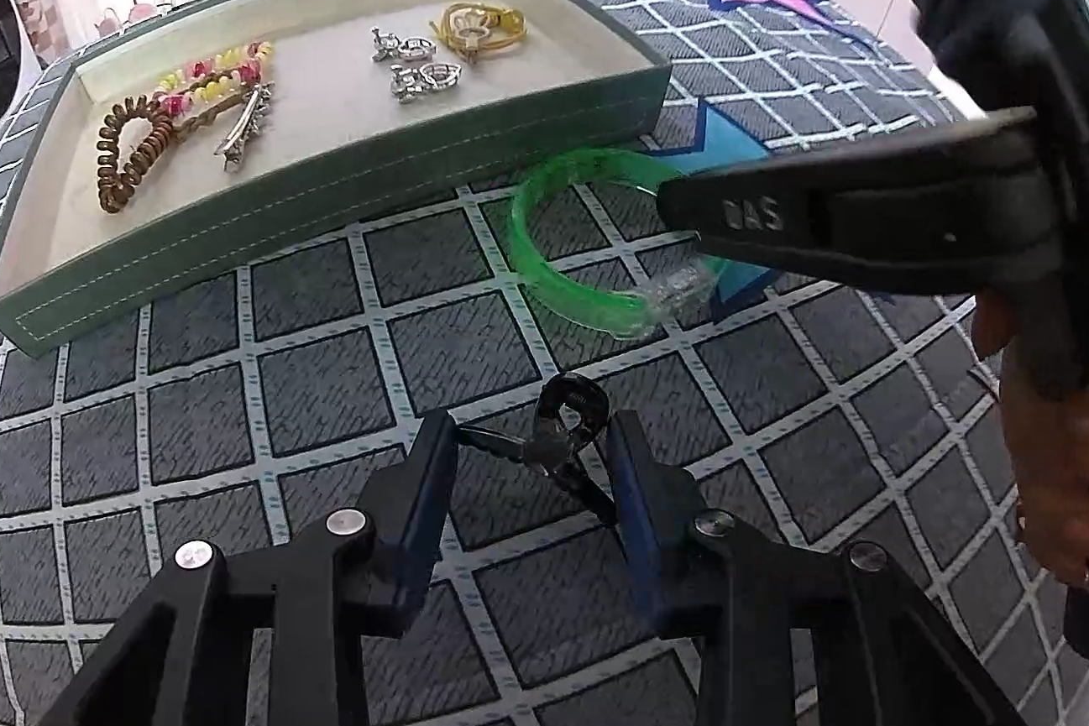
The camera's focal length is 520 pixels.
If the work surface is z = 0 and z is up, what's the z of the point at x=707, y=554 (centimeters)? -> Its height is 5.8 cm.
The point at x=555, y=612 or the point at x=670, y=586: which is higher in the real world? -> It's the point at x=670, y=586.
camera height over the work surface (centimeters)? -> It's 13.5 cm up.
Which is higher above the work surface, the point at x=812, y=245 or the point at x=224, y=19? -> It's the point at x=812, y=245.
